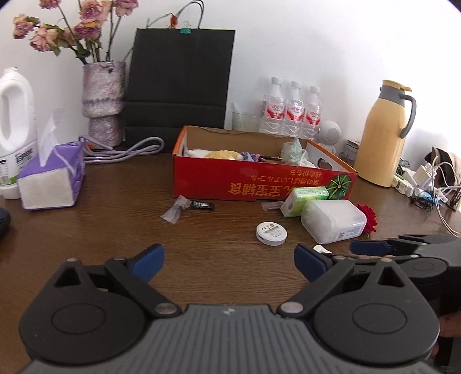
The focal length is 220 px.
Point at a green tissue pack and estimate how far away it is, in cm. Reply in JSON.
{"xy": [293, 205], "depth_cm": 30.0}
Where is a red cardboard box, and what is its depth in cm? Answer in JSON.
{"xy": [199, 178], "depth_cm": 32.0}
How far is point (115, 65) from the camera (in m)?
0.42
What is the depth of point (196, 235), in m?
0.26
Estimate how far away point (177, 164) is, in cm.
30.4
